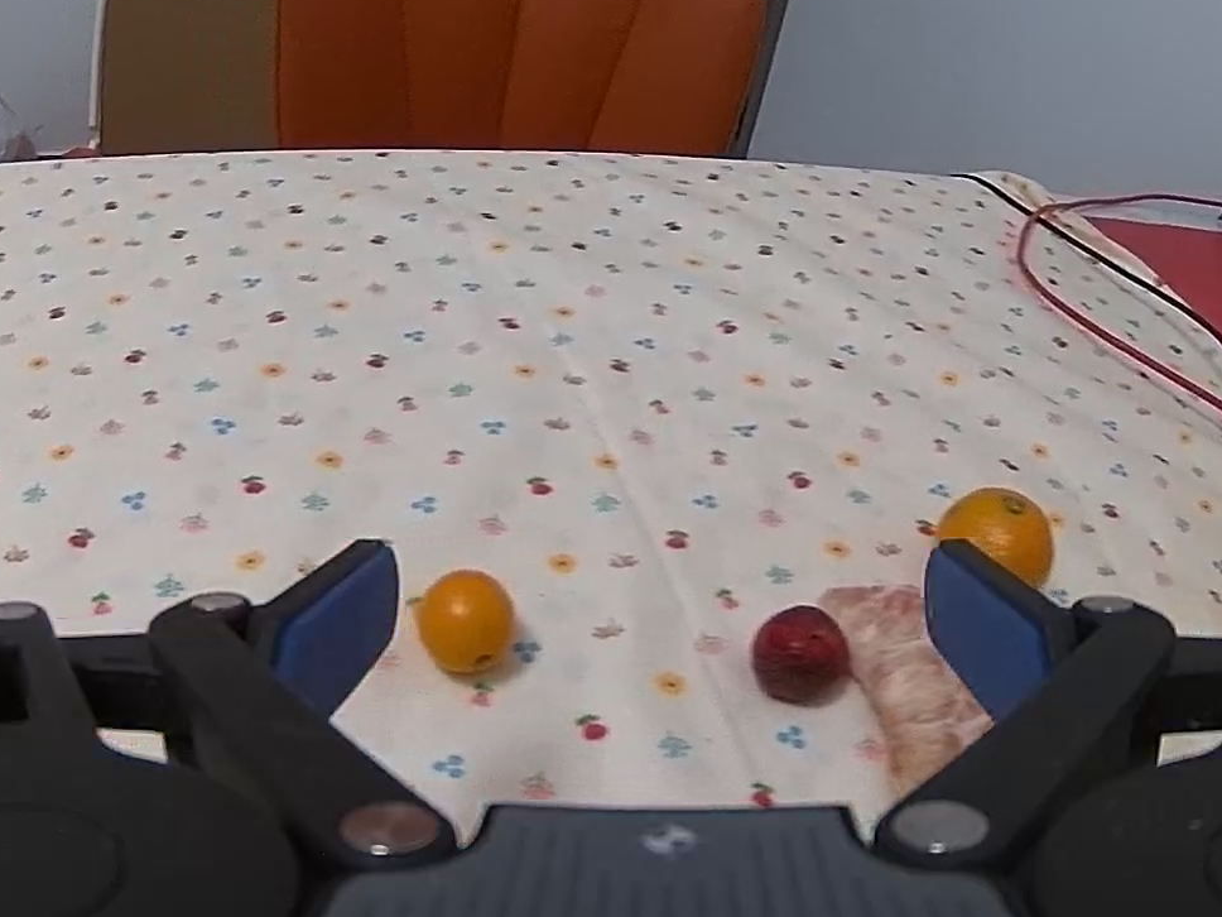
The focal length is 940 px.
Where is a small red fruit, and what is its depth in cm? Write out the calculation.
Location: (800, 657)
Edges: (756, 680), (841, 632)
Apparent span = √((841 − 756)² + (680 − 632)²) = 98 px
Real span ≈ 2.6 cm
Distance = focal length × real span ÷ apparent span = 940 × 2.6 ÷ 98 = 24.9 cm
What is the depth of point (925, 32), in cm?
153.4
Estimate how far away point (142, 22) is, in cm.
144.9
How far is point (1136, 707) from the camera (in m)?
0.08
